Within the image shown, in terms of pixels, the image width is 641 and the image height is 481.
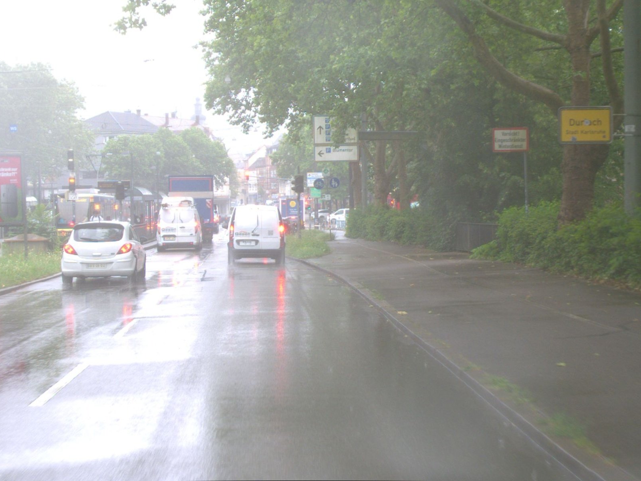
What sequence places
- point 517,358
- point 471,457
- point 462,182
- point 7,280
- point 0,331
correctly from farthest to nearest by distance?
point 462,182 → point 0,331 → point 7,280 → point 517,358 → point 471,457

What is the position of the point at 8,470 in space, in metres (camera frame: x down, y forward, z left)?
(1.38, 8.24, 1.88)

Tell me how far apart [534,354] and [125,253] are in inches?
708

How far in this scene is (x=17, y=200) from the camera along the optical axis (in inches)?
1407

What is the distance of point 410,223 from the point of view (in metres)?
60.6

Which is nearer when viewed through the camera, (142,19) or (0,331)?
(142,19)

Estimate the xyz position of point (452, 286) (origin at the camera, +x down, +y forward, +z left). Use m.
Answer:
(0.83, 25.21, -2.43)

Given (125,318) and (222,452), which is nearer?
(222,452)

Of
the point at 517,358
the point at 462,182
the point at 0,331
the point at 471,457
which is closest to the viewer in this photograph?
the point at 471,457

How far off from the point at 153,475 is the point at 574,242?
866 inches

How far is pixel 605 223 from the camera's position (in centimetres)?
2513

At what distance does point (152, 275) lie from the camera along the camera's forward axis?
33.2 metres

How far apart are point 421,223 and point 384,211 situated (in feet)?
56.7

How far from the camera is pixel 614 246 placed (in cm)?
2510

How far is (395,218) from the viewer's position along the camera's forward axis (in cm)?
6507

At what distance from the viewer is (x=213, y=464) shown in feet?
27.6

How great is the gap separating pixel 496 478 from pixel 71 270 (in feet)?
76.6

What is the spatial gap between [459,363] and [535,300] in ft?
27.3

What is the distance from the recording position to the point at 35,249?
3759 cm

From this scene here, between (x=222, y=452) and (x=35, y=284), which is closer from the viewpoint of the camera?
(x=222, y=452)

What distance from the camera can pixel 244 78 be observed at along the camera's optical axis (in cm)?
7649

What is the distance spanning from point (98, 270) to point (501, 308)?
12.8 meters

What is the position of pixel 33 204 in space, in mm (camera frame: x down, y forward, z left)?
(-939, 35892, 7537)
